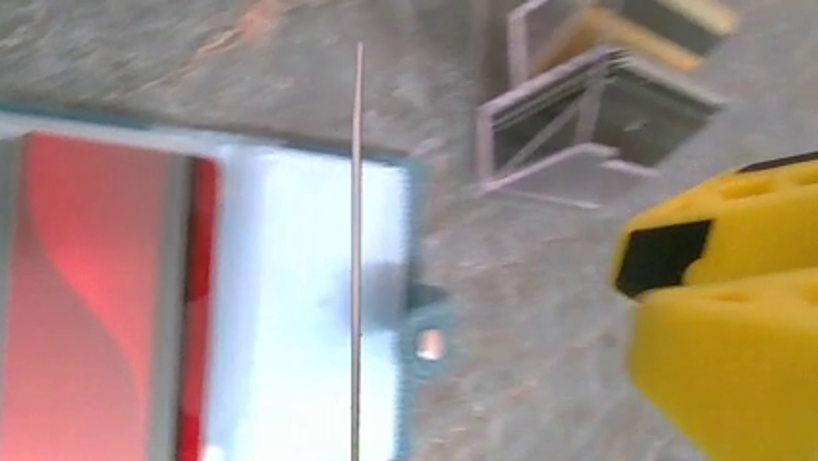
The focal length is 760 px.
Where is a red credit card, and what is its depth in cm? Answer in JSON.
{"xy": [85, 436], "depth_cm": 17.7}
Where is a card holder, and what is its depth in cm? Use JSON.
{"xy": [251, 276], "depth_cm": 20.7}
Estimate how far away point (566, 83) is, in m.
0.259
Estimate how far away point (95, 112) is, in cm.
18.6
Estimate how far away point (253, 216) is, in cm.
20.7
